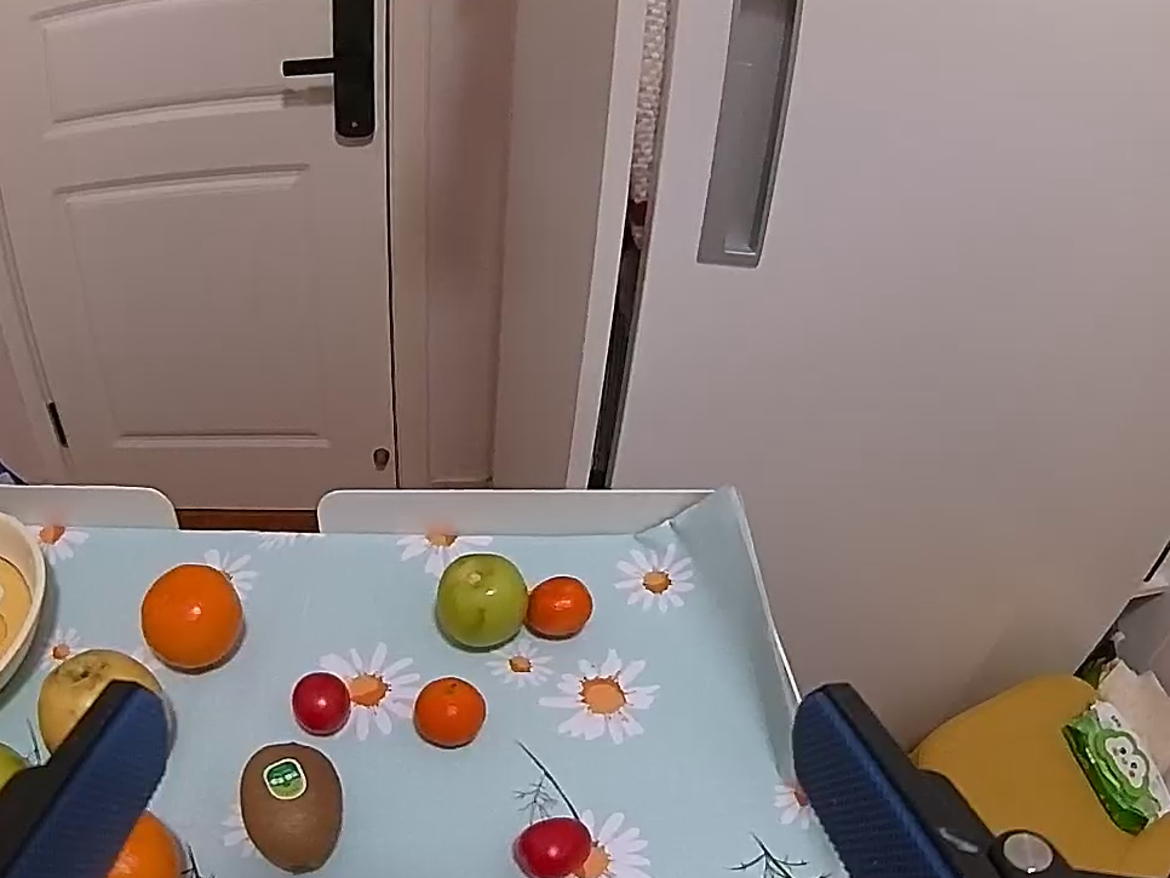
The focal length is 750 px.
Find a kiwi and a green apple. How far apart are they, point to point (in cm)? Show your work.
Kiwi: at (288, 788), depth ~ 31.4 cm
Green apple: at (483, 592), depth ~ 40.8 cm
Gap in the image plane ~ 12.0 cm
Depth gap = 40.8 - 31.4 = 9.4 cm
Straight-line distance = sqrt(gap in the image plane**2 + depth gap**2) = sqrt(12.0**2 + 9.4**2) = 15.2 cm
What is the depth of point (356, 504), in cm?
48.5
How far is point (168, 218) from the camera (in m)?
1.189
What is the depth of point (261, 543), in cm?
48.9
